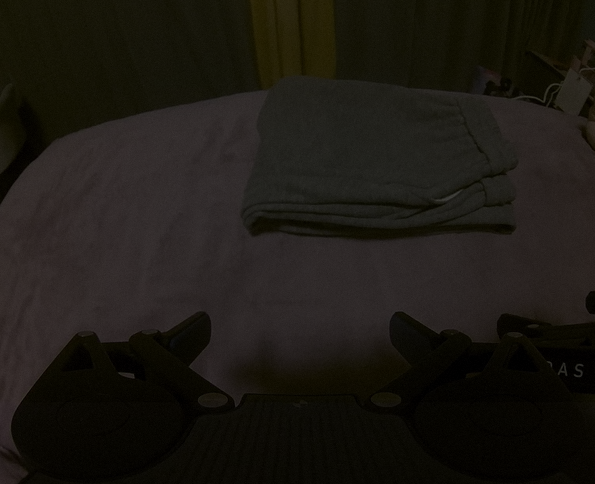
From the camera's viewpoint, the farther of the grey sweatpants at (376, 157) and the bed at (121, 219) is the bed.
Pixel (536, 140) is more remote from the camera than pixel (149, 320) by 14.5 centimetres.
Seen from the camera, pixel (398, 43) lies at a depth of 101.7 centimetres.
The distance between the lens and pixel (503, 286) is 28.9 centimetres.
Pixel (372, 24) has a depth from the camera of 95.4 centimetres.
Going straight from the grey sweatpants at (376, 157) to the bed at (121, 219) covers 37.9 centimetres.
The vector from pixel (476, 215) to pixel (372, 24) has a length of 108.2 centimetres.
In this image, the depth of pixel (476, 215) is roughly 31.7 centimetres.
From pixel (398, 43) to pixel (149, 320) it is 133.7 centimetres.
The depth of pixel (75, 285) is 33.9 centimetres.
